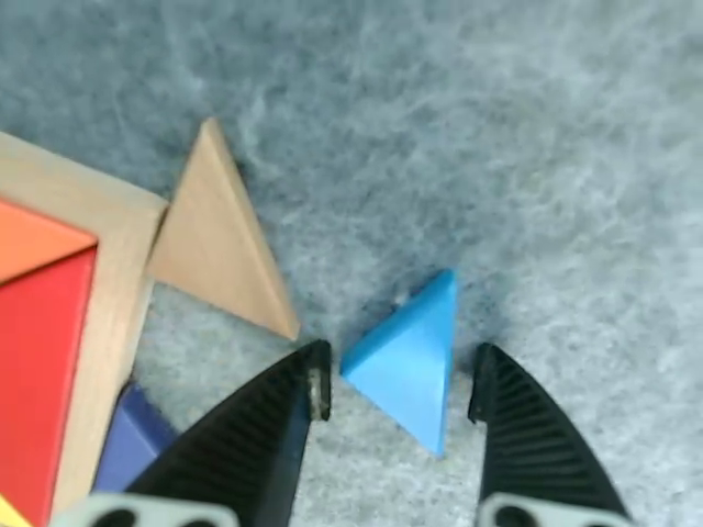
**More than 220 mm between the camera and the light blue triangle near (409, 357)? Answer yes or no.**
No

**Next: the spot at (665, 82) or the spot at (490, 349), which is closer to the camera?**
The spot at (665, 82)

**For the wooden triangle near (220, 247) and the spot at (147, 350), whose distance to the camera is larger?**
The spot at (147, 350)

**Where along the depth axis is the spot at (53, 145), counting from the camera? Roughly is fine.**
101 mm

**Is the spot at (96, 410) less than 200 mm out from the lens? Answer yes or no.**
Yes

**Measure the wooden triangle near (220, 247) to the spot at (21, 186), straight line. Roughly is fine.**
40 mm

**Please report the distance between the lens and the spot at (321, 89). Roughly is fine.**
93 mm

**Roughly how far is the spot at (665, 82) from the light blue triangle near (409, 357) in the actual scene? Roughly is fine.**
72 mm

